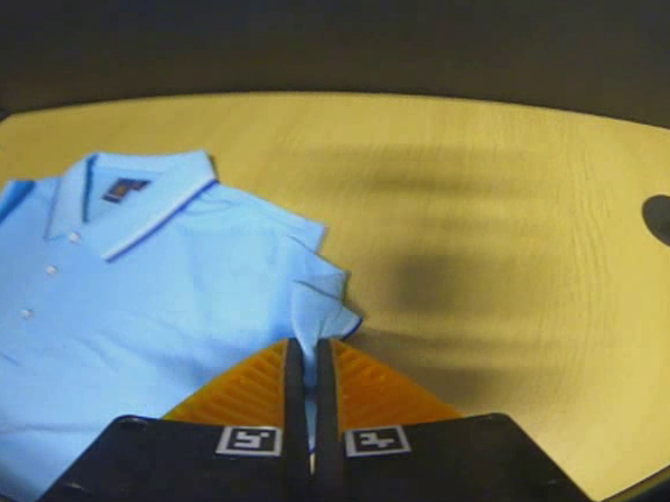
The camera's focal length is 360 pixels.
**Give a pixel on a wooden table, and its distance along the optical axis in cm.**
column 527, row 237, 21.4 cm

**Find the light blue polo shirt. Give the pixel, then the depth in cm.**
column 83, row 306, 20.2 cm

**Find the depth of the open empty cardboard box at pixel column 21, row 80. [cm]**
There isn't an open empty cardboard box in this view.

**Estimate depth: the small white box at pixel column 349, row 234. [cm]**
The camera can't see the small white box from here.

